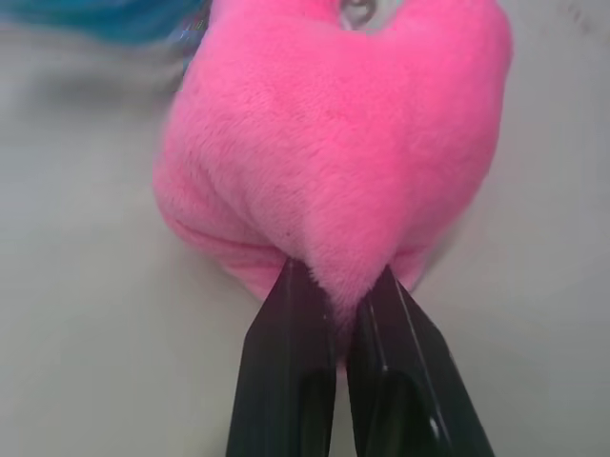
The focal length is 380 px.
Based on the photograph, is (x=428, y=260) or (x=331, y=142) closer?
(x=331, y=142)

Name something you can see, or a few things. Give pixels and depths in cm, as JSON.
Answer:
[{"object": "pink plush toy", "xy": [334, 133], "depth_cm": 6.9}]

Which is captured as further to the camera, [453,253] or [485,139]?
[453,253]

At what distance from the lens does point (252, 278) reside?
0.110 meters

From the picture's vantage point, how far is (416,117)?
77 millimetres

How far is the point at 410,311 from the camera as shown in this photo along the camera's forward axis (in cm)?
6.3

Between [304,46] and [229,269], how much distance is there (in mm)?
64

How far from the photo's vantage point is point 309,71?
74 mm

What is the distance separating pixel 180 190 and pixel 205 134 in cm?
1.9

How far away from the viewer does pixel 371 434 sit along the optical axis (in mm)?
65

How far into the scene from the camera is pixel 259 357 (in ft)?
0.197

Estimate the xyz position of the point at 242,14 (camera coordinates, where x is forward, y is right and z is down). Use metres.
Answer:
(0.085, -0.014, -0.049)

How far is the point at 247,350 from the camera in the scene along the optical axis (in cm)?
6.1

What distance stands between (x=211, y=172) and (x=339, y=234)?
0.032 metres

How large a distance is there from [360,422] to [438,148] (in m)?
0.058

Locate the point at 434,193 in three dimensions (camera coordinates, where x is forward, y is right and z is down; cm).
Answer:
(8.6, 2.9, -0.8)

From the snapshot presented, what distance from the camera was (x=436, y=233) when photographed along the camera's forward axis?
10.3 cm
